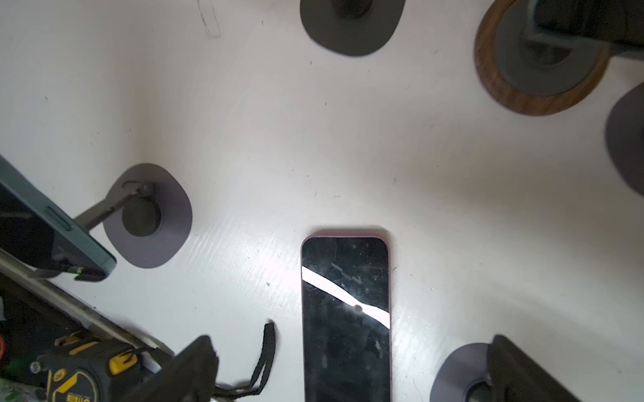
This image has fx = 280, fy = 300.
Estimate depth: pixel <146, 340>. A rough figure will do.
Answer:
around 259 mm
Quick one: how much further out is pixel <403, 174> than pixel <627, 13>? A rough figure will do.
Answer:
around 95 mm
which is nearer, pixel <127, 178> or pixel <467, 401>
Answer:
pixel <467, 401>
